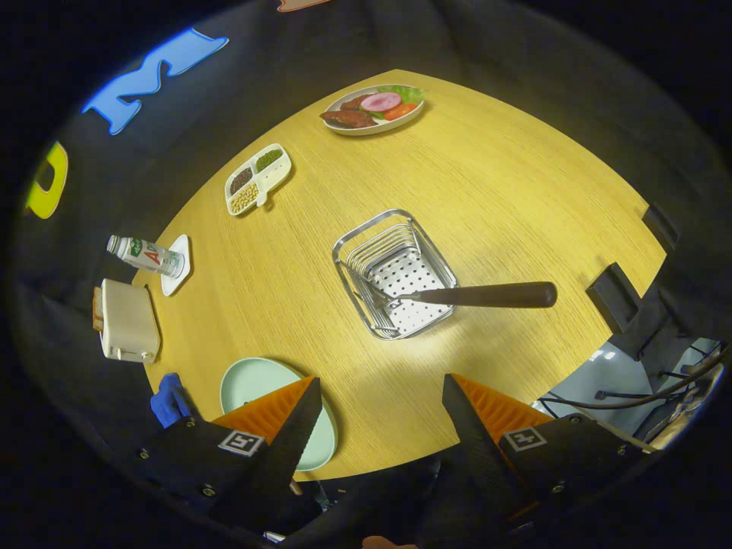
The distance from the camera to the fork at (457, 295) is 6.3 inches.
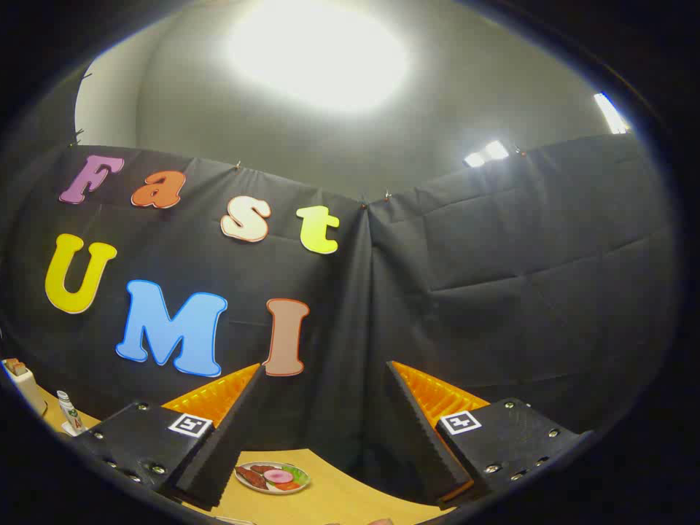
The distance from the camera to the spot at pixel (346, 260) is 46.3 inches.
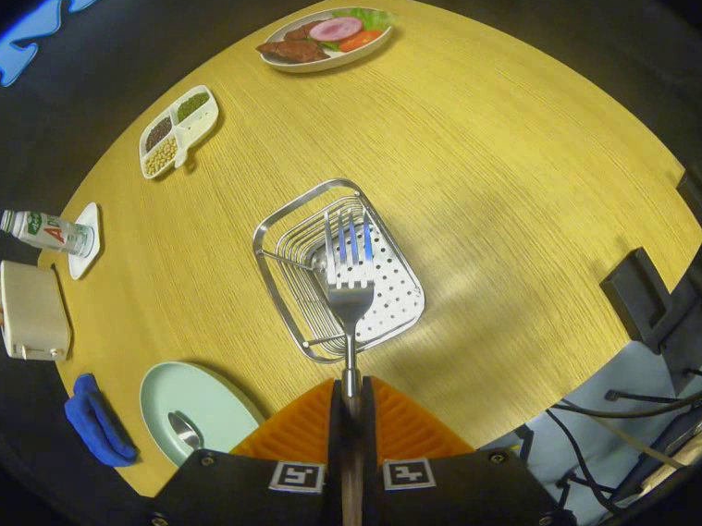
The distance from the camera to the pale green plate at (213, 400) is 10.7 inches.
